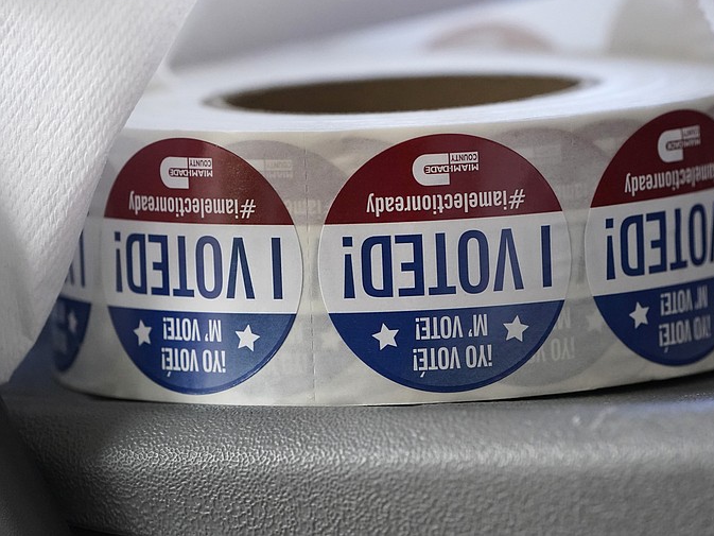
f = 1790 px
> Tell me if the cardboard roll core is nearer to the camera than 69 cm. Yes or no?
Yes.
> Work out how far the circular sticker at (668, 238) is from the surface at (220, 271).
7.8 cm.
> Estimate depth: the circular sticker at (668, 238).
31.1 cm.
> Tell me the distance from the viewpoint to the surface at (220, 271).
30.6 cm.
> How much distance lies between the surface at (7, 81) and the cardboard roll core at (394, 93), point to point?
11.3 cm.
> Guess how far the surface at (157, 311) is from the lens.
31.1 cm.
> Estimate the camera's range to the surface at (673, 117).
31.3 cm.
